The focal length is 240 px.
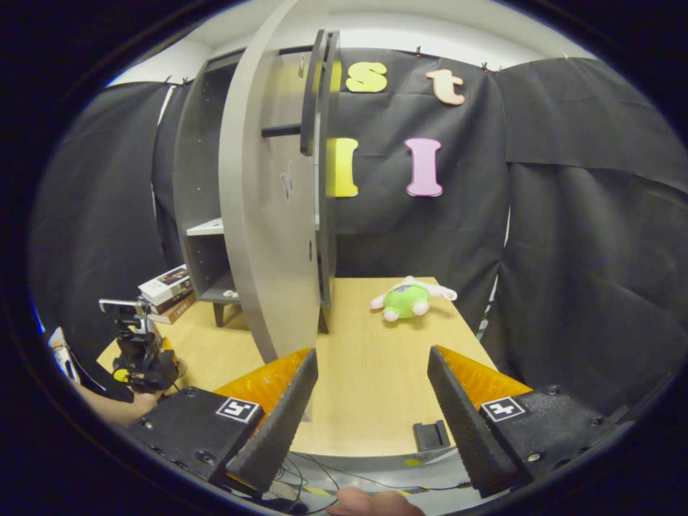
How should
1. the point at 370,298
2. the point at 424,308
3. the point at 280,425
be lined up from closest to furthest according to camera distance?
the point at 280,425 < the point at 424,308 < the point at 370,298

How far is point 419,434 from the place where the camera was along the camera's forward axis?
277 mm

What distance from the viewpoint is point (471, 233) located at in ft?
3.239

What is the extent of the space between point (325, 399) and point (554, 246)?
1007 millimetres

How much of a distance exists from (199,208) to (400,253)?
0.869 meters

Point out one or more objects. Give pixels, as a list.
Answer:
- cabinet door [274, 208]

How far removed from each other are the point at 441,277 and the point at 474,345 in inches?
24.44

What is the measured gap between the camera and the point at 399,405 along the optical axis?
0.370 metres

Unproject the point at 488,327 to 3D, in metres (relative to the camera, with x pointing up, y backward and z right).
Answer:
(-0.479, -1.137, 0.869)

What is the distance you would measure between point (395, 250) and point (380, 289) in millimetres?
299

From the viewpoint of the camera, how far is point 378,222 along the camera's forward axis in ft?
3.360

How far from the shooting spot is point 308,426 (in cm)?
33.5

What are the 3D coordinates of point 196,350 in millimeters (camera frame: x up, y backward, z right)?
(-295, -513, -437)

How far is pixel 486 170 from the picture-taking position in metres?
0.870

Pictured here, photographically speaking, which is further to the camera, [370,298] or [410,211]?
[410,211]

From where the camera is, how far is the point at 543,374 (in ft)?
2.058

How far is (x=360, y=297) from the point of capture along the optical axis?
0.803 metres

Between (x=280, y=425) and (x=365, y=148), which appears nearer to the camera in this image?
(x=280, y=425)
